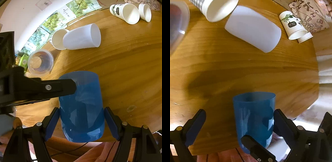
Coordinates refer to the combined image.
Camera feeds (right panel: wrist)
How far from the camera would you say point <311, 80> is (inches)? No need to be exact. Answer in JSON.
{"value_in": 13}
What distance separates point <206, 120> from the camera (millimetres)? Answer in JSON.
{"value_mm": 119}
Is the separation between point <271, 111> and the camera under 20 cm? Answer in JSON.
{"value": true}
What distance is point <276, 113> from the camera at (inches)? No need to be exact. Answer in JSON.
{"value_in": 4}
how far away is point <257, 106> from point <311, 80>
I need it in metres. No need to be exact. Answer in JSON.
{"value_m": 0.36}
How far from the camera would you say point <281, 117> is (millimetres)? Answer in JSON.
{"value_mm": 91}
